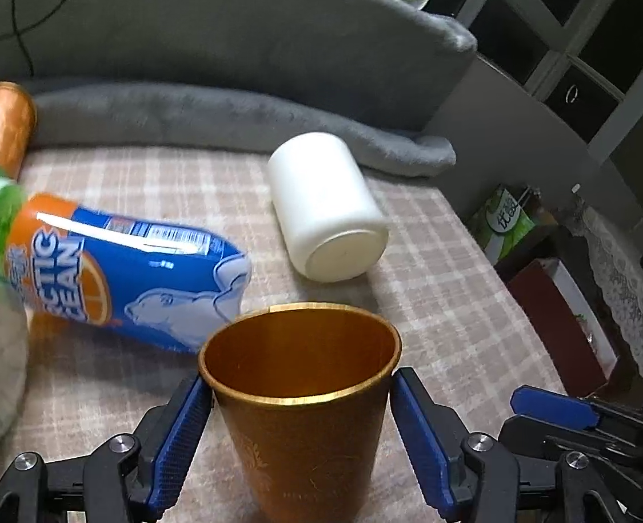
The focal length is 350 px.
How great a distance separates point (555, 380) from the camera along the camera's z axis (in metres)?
0.310

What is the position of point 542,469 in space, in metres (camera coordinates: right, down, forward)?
(0.060, 0.053, 0.067)

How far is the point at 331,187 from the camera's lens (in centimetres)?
23.7

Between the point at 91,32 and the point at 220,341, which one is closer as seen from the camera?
the point at 220,341

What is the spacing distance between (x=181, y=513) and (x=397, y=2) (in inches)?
19.03

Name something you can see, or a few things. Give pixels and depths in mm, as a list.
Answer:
- grey rolled blanket (194, 115): 292 mm
- white cup (325, 209): 226 mm

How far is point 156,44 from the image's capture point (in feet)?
0.847

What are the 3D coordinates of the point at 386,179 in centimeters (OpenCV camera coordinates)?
(8.0, -10.1, 42.2)

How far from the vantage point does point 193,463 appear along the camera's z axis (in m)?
0.150

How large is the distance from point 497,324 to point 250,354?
0.286 m

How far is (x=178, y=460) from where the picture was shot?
0.076 metres

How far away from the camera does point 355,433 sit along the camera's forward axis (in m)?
0.104

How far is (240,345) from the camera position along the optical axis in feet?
0.450

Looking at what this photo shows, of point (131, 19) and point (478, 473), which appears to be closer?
point (478, 473)

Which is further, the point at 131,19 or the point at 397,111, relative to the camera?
the point at 397,111

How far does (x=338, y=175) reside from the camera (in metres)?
0.244

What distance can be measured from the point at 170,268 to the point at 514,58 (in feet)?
6.291

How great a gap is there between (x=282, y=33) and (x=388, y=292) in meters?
0.274
